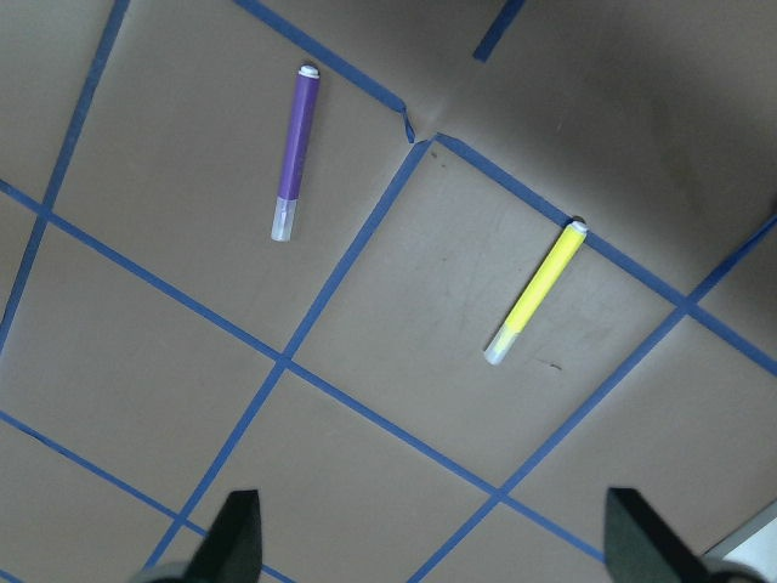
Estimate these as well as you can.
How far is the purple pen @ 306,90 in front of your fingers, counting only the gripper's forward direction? Looks like 0.263 meters.
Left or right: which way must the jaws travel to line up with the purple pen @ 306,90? Going by the photo, left.
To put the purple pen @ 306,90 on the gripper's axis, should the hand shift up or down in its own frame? Move up.
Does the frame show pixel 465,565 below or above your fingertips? In the frame, pixel 465,565 is below the fingertips.
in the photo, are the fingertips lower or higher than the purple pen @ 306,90 The fingertips are lower in the photo.
